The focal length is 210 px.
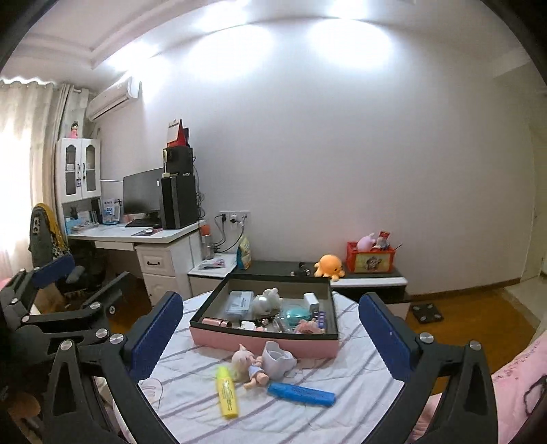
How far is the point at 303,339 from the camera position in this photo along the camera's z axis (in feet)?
1.060

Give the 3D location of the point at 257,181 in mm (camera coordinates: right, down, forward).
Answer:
(-84, -385, 1522)

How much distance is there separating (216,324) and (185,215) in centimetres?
119.1

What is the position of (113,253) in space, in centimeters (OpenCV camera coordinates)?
(-187.5, 24.3, 203.7)

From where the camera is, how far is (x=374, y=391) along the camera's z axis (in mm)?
226

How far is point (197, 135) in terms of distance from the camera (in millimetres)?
1517

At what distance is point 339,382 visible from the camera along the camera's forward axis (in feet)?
0.864

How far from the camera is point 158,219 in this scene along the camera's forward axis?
162.7cm

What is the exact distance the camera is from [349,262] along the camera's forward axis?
137.4 cm

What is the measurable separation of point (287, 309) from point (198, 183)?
1433mm

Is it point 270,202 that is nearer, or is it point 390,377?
point 390,377

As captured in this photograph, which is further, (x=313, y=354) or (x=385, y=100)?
(x=385, y=100)

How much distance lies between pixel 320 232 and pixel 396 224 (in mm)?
617

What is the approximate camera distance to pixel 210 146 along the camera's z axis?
1519 mm

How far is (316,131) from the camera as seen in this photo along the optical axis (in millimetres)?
1362

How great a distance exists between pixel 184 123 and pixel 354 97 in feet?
4.545

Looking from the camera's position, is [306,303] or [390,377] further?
[306,303]

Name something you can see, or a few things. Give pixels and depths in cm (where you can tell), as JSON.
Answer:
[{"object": "small doll", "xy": [250, 367], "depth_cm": 28.7}, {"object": "white block", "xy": [311, 301], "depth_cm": 45.2}, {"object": "clear plastic case", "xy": [239, 304]}, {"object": "pink brick model", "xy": [308, 326], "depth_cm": 35.5}, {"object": "blue marker", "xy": [301, 394], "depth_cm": 24.0}, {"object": "pink tray", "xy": [261, 342], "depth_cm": 33.6}]
